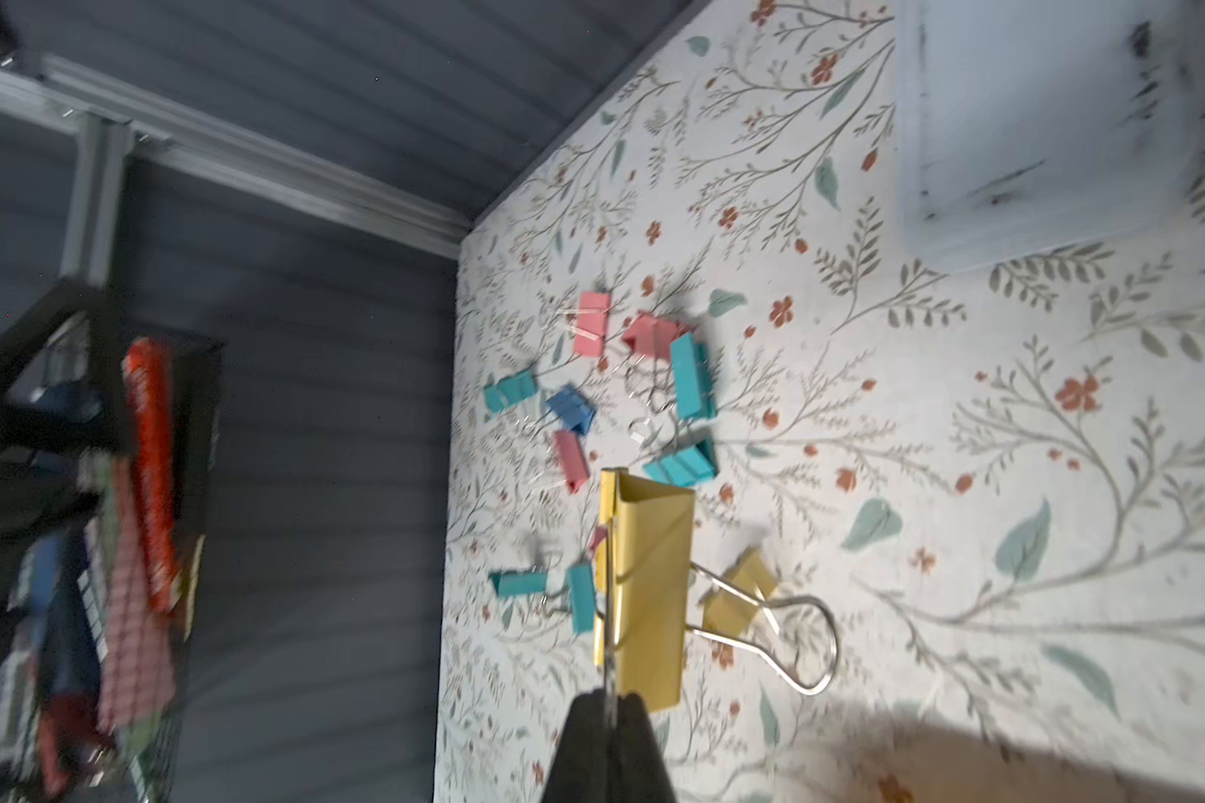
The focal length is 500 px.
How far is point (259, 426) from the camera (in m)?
0.57
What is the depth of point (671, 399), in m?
0.37
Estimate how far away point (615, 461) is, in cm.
41.8
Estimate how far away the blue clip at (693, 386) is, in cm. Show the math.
Physical size ≈ 5.3 cm
Edge pixels: (688, 334), (697, 418)
Apparent size = √((697 - 688)² + (418 - 334)²) = 84 px
Depth = focal length × physical size / apparent size = 500 × 5.3 / 84 = 31.5 cm
